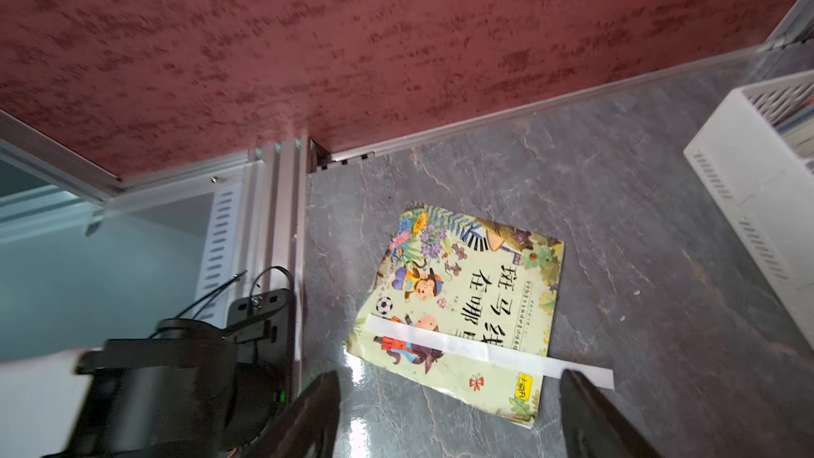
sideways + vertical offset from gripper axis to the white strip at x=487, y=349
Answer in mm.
In the gripper's frame, pointing the fingers straight at the white strip at x=487, y=349 calls for a shift of 38 mm to the right and 150 mm down.
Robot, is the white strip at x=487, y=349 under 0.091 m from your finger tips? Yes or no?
no
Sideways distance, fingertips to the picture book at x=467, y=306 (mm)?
For the picture book at x=467, y=306: 20 mm to the right.
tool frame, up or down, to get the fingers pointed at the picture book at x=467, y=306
In the gripper frame, the vertical direction toward the picture book at x=467, y=306 is down.
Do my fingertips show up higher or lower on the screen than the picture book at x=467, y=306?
In the frame, the fingertips appear lower than the picture book at x=467, y=306.
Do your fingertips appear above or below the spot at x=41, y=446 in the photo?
The fingertips appear above the spot at x=41, y=446 in the photo.
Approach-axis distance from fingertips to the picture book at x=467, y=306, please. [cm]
18.1 cm from the fingertips.
